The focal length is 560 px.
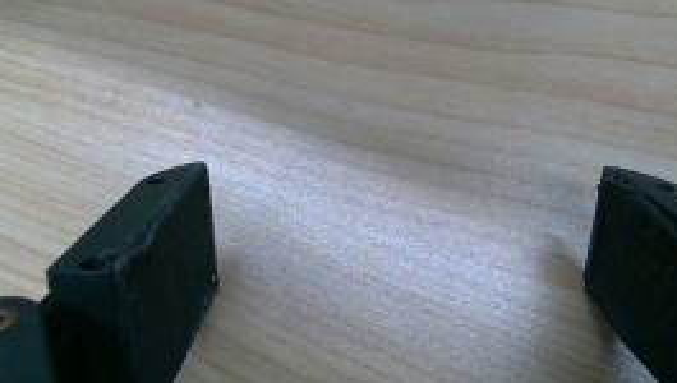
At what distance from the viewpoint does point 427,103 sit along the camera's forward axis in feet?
0.409

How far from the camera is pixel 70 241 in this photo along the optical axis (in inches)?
4.34

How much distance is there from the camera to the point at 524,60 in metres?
0.129

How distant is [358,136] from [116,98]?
0.056m

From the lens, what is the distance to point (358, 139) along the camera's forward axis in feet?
0.396

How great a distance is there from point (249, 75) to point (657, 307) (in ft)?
0.311

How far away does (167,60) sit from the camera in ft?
0.432

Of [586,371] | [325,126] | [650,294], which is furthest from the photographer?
[325,126]

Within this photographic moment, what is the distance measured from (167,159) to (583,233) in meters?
0.087

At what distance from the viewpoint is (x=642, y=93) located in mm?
125

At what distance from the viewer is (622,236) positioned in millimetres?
82

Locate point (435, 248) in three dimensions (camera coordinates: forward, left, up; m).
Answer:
(0.109, -0.019, -0.011)

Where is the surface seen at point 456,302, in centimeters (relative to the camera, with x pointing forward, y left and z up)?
(10.4, -2.2, -2.1)

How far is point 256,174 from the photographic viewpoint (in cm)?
11.7

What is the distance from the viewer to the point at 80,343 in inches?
2.52

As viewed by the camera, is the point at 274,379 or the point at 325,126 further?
the point at 325,126

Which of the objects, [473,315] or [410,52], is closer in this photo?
[473,315]

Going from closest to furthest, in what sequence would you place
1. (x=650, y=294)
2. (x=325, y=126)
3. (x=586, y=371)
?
(x=650, y=294)
(x=586, y=371)
(x=325, y=126)

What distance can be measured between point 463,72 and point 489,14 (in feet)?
0.067

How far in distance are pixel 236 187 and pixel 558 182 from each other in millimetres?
67

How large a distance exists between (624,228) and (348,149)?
0.189ft

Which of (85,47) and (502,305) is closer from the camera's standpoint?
(502,305)

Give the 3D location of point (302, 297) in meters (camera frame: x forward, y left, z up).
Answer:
(0.105, 0.007, -0.020)
